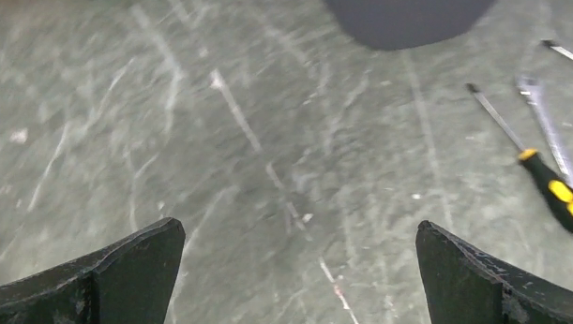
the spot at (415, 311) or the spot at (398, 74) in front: The spot at (415, 311).
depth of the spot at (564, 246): 39 centimeters.
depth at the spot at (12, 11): 42 centimeters.
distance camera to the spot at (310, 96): 42 centimeters.
